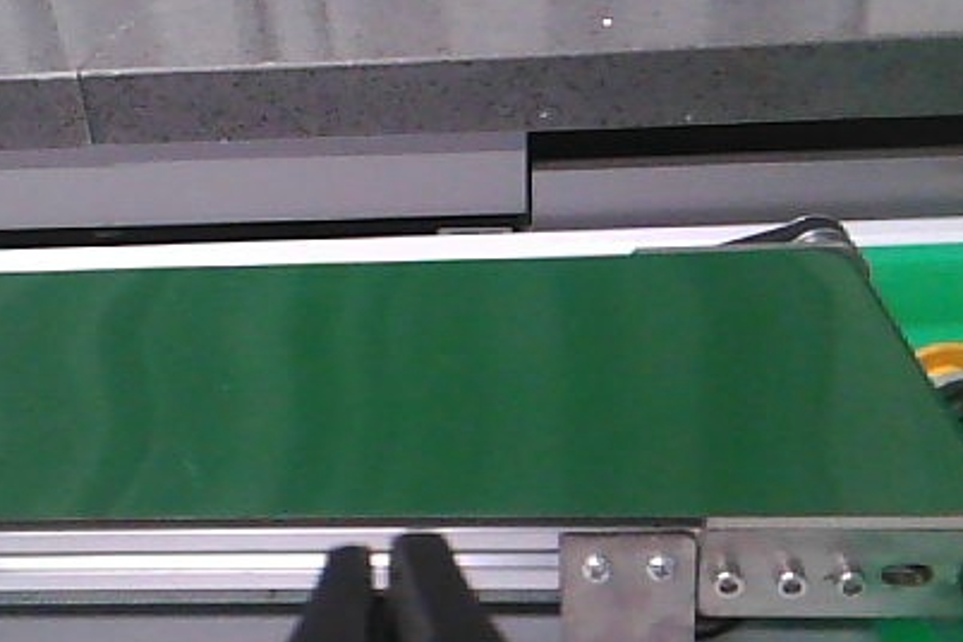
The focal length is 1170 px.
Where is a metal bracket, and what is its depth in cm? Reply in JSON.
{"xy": [626, 580], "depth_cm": 29.0}
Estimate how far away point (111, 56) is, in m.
0.592
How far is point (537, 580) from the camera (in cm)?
29.7
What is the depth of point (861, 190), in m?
0.566
